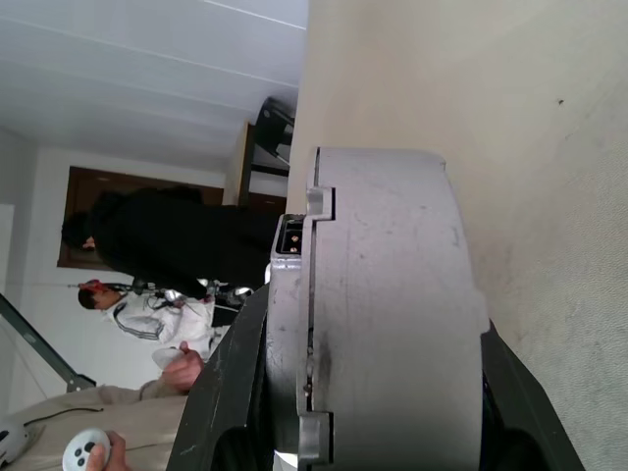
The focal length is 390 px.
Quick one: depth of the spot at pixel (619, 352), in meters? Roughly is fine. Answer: 0.11
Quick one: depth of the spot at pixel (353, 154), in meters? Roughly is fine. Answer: 0.08
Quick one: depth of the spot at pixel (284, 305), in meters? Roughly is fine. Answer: 0.07
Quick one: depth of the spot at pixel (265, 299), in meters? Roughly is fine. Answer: 0.08
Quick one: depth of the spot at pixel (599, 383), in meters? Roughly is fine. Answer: 0.12
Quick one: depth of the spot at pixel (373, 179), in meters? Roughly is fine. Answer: 0.08
